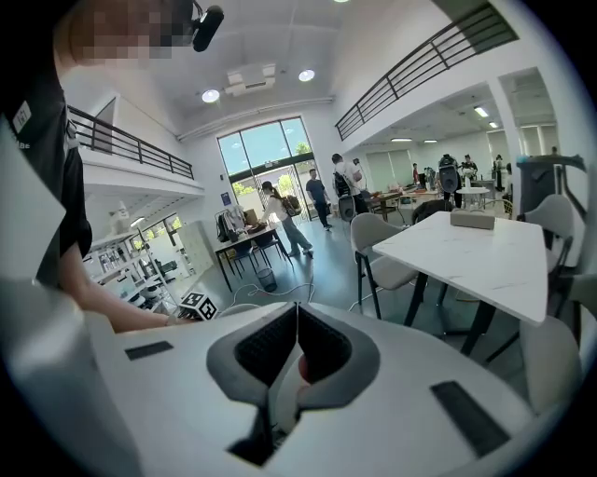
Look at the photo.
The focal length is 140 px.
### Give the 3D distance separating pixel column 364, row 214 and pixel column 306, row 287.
approx. 3.7 ft

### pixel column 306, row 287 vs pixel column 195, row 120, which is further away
pixel column 195, row 120

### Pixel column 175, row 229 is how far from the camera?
approx. 13.7 ft

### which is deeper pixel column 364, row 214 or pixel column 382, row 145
pixel column 382, row 145

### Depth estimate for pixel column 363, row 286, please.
approx. 4.6 ft

